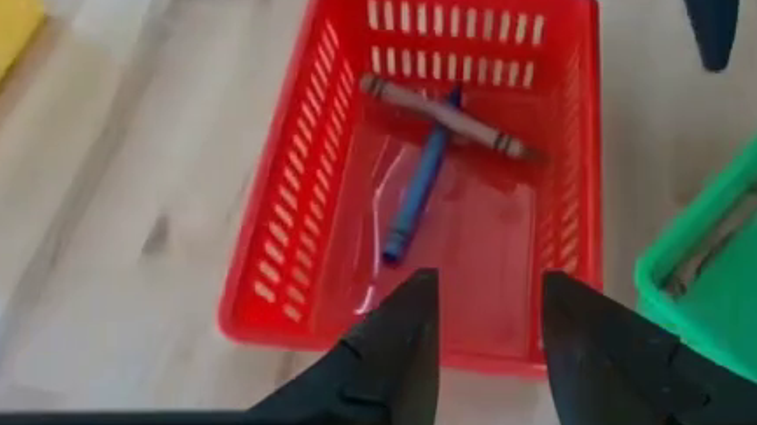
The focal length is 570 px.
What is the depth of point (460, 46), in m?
0.25
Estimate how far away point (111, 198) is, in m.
0.24
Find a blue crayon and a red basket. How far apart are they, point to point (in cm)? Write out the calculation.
Blue crayon: at (406, 222), depth ≈ 22.9 cm
Red basket: at (437, 32), depth ≈ 24.3 cm
Difference in the image plane ≈ 8.2 cm
Depth difference = 24.3 − 22.9 = 1.4 cm
Straight-line distance = √(difference in the image plane² + depth difference²) = √(8.2² + 1.4²) = 8.3 cm
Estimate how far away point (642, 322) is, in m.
0.08
